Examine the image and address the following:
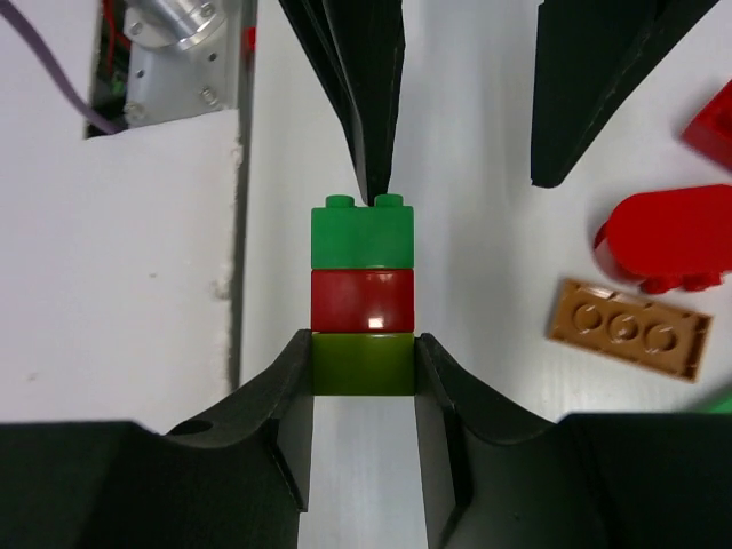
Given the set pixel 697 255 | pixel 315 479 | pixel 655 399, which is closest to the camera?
pixel 697 255

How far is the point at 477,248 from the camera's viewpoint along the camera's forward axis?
242 millimetres

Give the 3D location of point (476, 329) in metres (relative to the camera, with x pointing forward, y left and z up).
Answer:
(0.235, -0.053, -0.026)

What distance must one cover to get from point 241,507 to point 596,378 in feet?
0.658

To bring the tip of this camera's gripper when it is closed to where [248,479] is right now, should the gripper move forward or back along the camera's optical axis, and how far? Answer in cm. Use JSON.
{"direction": "back", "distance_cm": 8.7}

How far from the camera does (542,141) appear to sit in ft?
0.542

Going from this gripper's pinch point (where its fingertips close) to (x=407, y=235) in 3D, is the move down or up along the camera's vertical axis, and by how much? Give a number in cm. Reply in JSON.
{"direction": "up", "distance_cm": 3.5}

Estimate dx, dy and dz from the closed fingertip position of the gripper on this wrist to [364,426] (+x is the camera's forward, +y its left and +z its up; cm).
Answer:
(9.3, 0.3, -5.7)

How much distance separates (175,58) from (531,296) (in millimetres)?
286

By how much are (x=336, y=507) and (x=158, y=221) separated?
211mm

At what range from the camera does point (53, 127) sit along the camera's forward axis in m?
0.343

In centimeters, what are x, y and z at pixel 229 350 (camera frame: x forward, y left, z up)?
(26.9, 8.7, -4.2)

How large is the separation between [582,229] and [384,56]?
0.533 feet

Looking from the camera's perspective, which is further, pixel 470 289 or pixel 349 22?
pixel 470 289

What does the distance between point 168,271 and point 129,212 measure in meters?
0.057

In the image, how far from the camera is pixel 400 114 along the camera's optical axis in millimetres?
269

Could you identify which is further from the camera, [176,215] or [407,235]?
[176,215]

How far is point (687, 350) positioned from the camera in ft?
0.664

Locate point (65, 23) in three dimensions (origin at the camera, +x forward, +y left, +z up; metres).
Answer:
(0.360, 0.250, 0.208)

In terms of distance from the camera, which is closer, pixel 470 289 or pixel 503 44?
pixel 470 289

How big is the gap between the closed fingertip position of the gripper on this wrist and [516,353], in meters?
0.110

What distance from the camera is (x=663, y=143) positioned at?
8.92 inches

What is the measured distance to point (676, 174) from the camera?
0.222 m

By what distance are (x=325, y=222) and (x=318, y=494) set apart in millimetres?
170

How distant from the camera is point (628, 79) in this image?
0.428 feet

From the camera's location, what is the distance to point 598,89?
13.5 centimetres

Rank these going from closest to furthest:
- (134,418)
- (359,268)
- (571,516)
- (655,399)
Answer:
1. (571,516)
2. (359,268)
3. (655,399)
4. (134,418)
